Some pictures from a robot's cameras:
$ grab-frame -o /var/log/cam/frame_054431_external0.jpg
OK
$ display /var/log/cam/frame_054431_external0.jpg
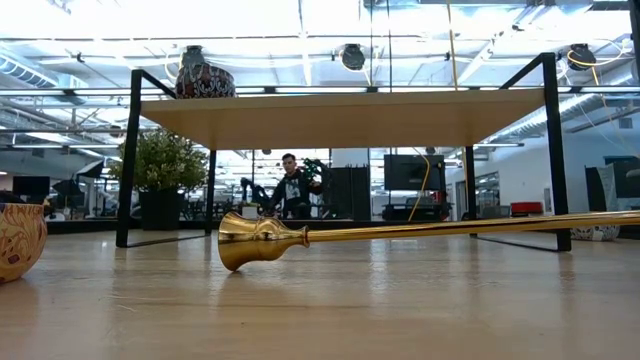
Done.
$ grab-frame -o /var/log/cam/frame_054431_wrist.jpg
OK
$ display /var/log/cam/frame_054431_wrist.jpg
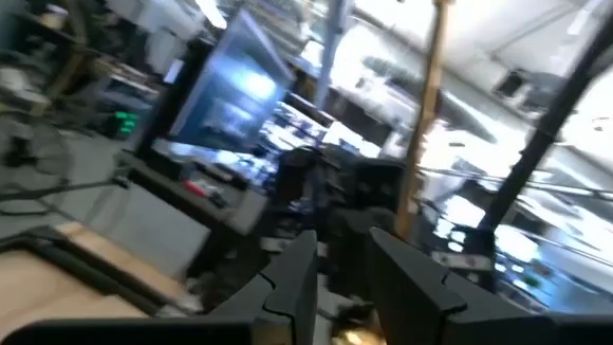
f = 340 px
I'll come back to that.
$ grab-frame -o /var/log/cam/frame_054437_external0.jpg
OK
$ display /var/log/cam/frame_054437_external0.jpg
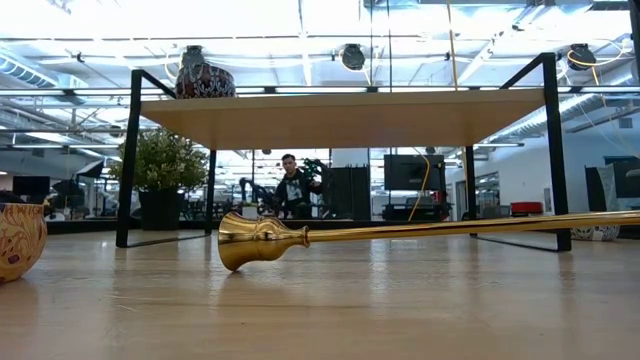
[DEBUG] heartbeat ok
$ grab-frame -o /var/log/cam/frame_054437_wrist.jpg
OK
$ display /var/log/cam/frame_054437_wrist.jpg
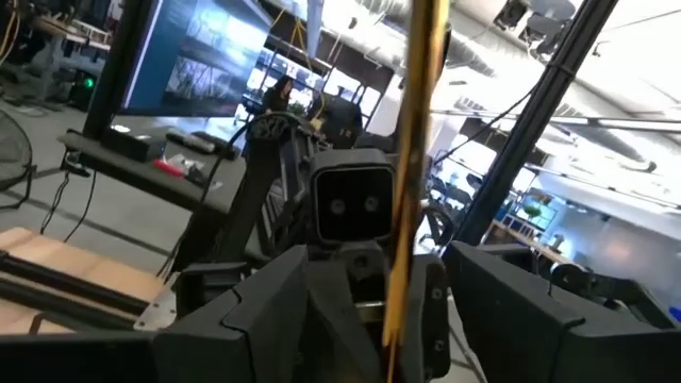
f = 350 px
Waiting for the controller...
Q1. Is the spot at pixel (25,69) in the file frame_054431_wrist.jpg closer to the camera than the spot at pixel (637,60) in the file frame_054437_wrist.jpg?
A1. Nope.

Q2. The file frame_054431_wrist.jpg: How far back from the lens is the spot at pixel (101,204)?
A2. Approximately 9.3 ft.

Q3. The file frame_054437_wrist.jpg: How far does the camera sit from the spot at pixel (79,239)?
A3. Approximately 6.7 ft.

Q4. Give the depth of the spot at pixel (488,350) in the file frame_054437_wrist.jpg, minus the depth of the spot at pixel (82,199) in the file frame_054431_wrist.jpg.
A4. -8.8 ft.

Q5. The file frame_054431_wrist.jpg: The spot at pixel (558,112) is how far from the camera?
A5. Approximately 2.0 ft.

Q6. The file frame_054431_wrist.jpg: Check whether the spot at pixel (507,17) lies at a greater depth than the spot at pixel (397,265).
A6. Yep.

